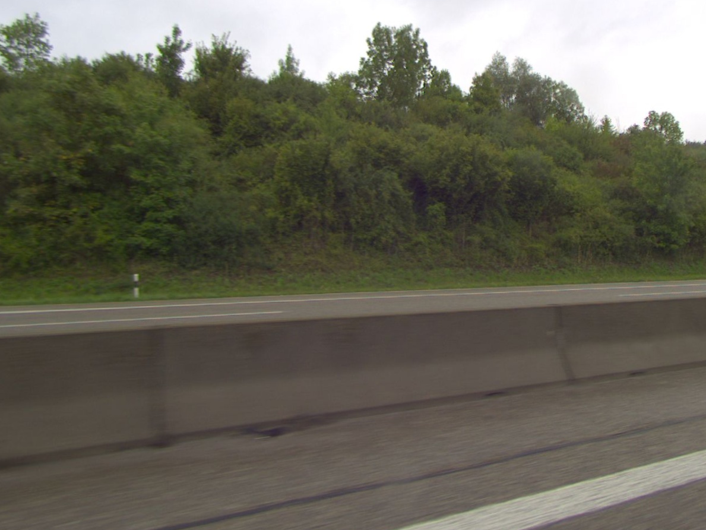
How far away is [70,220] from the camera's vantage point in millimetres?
27217

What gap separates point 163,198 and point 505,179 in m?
19.3

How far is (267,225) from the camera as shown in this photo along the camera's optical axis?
3043 cm

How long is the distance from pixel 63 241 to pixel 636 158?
43.0 m

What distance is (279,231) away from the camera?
30.4 metres

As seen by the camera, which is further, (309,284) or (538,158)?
(538,158)

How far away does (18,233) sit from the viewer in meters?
26.3

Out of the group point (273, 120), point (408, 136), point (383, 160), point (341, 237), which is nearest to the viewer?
point (341, 237)

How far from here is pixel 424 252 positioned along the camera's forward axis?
104 ft

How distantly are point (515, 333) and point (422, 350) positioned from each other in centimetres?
110

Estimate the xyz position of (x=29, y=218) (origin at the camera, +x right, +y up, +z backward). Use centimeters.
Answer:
(-1369, 194, -2632)

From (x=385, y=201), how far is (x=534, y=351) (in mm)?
25985

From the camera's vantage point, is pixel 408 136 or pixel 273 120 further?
pixel 408 136

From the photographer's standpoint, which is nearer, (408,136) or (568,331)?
(568,331)

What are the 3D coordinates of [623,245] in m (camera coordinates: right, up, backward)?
(18.67, 1.28, -38.78)

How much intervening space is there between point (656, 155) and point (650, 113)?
41.4 meters

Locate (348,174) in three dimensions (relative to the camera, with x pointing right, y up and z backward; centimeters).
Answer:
(-23, 479, -3225)

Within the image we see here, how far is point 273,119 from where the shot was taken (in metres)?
36.6

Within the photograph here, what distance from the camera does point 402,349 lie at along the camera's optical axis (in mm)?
5443

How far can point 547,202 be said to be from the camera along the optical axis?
39.5 meters

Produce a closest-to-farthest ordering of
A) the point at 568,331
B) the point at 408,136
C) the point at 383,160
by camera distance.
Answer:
1. the point at 568,331
2. the point at 383,160
3. the point at 408,136

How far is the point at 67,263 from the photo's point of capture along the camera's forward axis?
1030 inches

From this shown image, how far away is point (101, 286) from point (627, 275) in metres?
26.2
